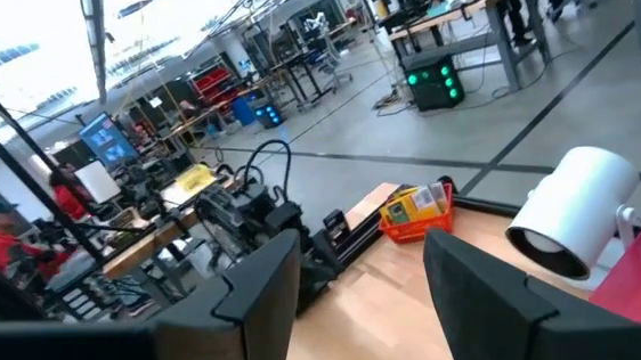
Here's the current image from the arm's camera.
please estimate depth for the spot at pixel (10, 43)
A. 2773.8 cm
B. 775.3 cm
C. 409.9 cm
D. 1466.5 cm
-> C
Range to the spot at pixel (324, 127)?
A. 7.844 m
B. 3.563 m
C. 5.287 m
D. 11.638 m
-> C
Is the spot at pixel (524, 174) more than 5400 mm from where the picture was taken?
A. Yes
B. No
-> B
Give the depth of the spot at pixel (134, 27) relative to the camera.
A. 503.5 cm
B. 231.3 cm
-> A
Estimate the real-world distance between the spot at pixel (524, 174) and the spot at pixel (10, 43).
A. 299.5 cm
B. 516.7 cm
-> B
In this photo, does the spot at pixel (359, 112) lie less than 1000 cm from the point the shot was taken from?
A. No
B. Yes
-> B
